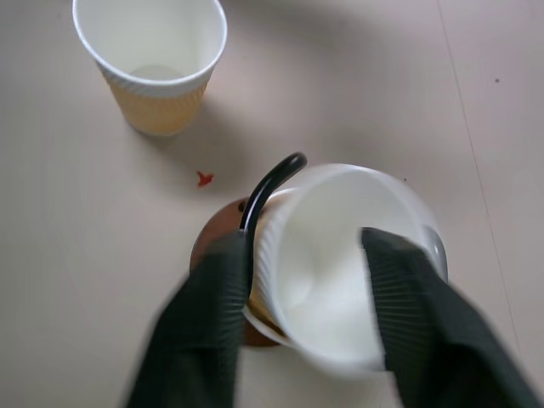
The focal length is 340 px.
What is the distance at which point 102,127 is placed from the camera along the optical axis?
0.237m

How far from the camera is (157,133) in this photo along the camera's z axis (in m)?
0.241

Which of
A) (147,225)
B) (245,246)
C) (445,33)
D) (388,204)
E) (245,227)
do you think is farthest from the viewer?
(445,33)

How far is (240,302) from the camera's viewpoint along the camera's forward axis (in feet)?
0.245

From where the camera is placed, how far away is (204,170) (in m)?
0.251

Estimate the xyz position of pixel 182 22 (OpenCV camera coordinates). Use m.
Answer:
(-0.053, -0.113, 0.208)

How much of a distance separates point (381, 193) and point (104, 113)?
202 millimetres

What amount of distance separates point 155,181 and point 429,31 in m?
0.332

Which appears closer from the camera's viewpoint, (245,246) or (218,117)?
(245,246)

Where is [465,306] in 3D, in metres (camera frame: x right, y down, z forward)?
(0.038, 0.020, 0.063)

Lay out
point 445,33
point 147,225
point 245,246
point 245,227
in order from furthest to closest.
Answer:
point 445,33 → point 147,225 → point 245,227 → point 245,246

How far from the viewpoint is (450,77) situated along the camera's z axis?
35.6 cm

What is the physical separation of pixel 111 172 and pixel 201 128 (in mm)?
72

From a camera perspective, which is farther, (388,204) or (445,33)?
(445,33)

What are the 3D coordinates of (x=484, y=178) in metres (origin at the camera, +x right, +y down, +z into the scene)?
(0.223, -0.027, 0.341)

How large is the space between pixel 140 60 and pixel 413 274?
0.243m

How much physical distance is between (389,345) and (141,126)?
208 mm

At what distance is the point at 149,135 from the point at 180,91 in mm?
76

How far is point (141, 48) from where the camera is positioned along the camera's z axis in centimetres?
23.0

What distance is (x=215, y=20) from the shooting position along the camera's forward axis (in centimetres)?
18.5

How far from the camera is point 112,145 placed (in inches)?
9.30

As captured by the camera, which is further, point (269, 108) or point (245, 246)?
point (269, 108)

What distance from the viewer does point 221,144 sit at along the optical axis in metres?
0.259
